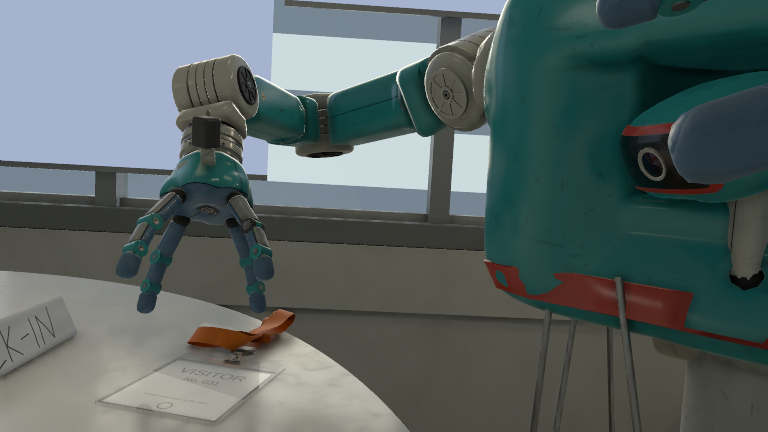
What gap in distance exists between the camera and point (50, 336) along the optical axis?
0.53 m

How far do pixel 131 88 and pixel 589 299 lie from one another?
197.0cm

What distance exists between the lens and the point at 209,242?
2005 millimetres

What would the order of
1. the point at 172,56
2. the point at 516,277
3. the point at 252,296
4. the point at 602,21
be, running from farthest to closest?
1. the point at 172,56
2. the point at 252,296
3. the point at 516,277
4. the point at 602,21

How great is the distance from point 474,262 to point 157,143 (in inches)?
50.53

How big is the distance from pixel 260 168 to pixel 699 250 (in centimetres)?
177.2

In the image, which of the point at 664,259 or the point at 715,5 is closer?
the point at 715,5

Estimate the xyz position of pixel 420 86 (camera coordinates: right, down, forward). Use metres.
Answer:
(0.042, -0.150, 0.614)

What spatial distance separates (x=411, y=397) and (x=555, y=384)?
581 mm

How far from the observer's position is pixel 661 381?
213.7cm

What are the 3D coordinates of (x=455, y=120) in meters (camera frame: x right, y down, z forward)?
(0.079, -0.106, 0.586)

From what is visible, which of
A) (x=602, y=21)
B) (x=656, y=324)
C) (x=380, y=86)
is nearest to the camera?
(x=602, y=21)

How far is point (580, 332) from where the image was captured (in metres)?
2.11

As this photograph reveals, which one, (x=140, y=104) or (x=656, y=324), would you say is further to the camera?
(x=140, y=104)

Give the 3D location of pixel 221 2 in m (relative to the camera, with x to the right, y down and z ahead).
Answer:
(-0.599, -0.788, 1.949)

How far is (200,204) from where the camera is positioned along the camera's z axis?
0.49 m

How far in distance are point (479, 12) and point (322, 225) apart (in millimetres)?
997

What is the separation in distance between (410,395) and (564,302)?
1.79 m

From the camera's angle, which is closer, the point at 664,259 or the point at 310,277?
the point at 664,259

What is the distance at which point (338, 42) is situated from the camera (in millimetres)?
5676

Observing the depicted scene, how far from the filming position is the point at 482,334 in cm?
209.5

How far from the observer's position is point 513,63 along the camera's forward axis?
1.464 ft

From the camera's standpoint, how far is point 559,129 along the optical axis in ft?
1.40
